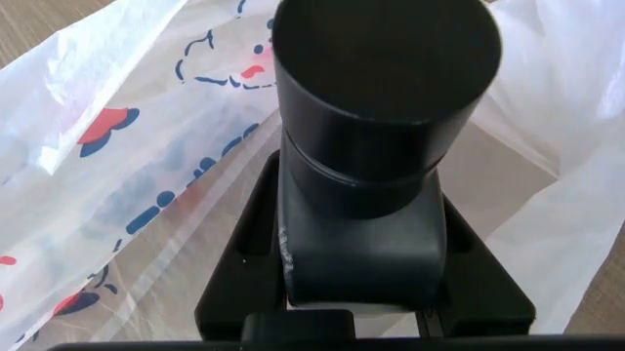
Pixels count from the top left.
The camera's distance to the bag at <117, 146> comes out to 143 mm.
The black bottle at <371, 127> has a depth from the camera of 45 mm.
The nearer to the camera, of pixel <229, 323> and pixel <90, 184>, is pixel <229, 323>.
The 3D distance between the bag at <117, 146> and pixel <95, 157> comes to 10 mm.
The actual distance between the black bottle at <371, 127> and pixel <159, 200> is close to 148 mm.
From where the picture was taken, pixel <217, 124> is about 172 mm away.
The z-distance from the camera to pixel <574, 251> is 173 mm.
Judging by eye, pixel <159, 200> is 163 mm from the camera.
